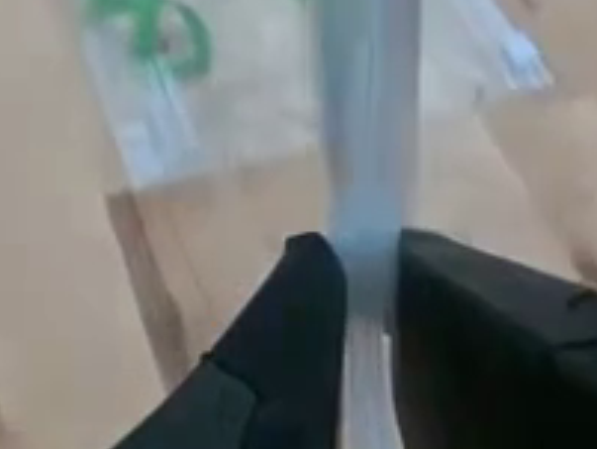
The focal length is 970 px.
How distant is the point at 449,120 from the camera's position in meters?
0.334

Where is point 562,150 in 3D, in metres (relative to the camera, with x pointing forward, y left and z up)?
(0.329, -0.089, 0.026)

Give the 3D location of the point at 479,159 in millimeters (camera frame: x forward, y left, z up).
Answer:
(326, -60, 23)

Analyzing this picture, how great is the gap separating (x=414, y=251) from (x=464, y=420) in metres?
0.032

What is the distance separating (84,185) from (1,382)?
70 millimetres

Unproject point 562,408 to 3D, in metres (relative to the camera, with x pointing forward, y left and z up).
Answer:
(0.067, -0.018, -0.012)

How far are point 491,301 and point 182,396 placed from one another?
26 mm

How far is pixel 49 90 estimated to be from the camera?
337 millimetres

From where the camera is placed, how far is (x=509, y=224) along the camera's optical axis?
0.312m

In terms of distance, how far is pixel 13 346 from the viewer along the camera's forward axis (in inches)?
11.18

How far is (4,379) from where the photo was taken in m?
0.279

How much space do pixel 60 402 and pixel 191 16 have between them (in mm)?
154

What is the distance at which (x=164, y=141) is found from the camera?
32.5 cm

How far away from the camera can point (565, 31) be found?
0.361 m

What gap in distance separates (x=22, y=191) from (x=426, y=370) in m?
0.260

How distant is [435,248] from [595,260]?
0.220 m

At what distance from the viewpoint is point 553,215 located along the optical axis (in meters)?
0.315

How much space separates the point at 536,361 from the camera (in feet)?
0.222
